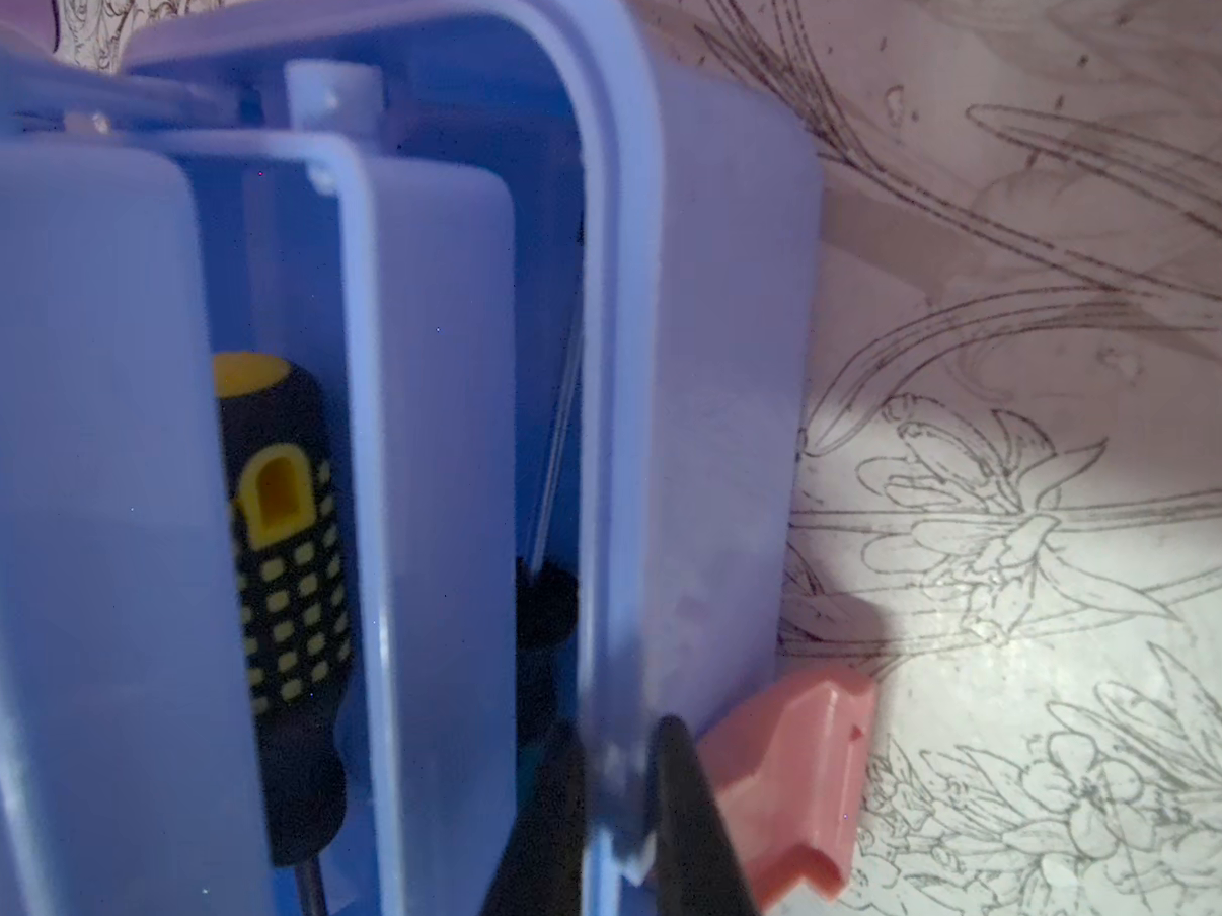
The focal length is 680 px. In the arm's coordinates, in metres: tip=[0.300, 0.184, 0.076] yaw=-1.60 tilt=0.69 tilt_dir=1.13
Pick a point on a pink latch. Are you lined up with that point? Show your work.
Pink latch: at (802, 777)
Where the gripper would land if lowered vertically: (682, 698)
Gap right in the image ≈ 0.009 m
Gap up in the image ≈ -0.029 m
Image right, in the arm's axes = (cos(yaw), sin(yaw)) = (cos(-1.60), sin(-1.60)) = (-0.029, -1.000)
Image up, in the arm's axes = (-sin(yaw), cos(yaw)) = (1.000, -0.029)
Move = gap right · image right + gap up · image up = 0.009 · (-0.029, -1.000) + (-0.029) · (1.000, -0.029) = (-0.029, -0.008) m
Target = tip + move = (0.300, 0.184) + (-0.029, -0.008) = (0.271, 0.176) m
Distance to move = √((-0.029)² + (-0.008)²) = 0.030 m
Lined up (within 0.02 m)? 0.030 ≥ 0.02, so no
